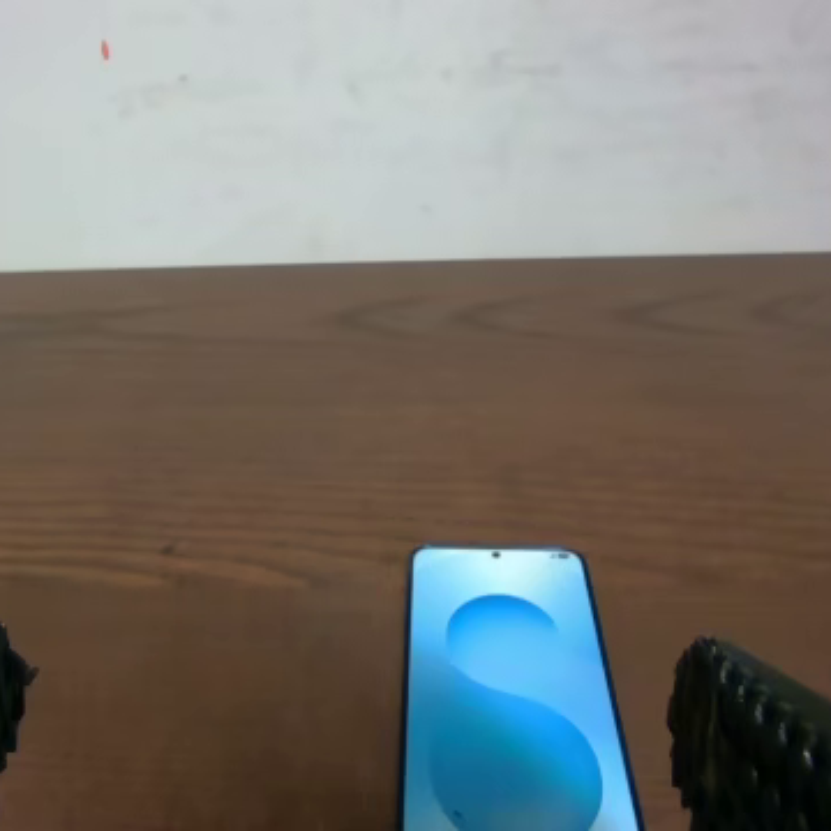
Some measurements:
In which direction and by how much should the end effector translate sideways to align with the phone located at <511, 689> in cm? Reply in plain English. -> Taken left-right from the claw, the phone located at <511, 689> is located 6.0 cm right.
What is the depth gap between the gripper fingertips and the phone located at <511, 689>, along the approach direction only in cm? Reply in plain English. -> In the gripper's forward direction, the gap from the tips to the phone located at <511, 689> measures 12.8 cm.
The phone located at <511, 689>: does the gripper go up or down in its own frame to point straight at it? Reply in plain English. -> In the gripper's frame, the vertical direction toward the phone located at <511, 689> is down.
